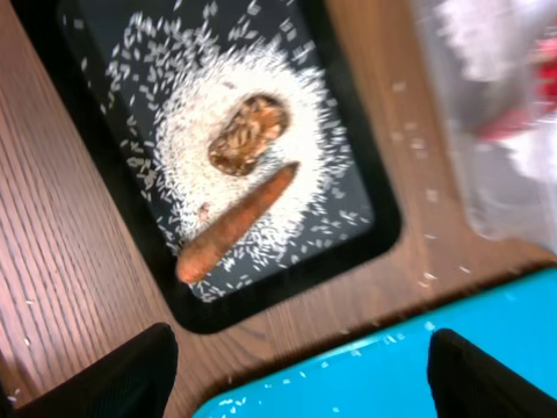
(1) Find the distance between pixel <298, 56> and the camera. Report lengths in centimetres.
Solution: 29.4 cm
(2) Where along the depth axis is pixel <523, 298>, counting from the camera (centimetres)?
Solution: 35.5 cm
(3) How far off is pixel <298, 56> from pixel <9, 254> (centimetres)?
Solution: 26.4 cm
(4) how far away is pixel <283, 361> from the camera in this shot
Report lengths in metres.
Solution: 0.334 m
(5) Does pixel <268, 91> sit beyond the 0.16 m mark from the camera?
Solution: yes
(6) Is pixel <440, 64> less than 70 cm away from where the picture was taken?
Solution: yes
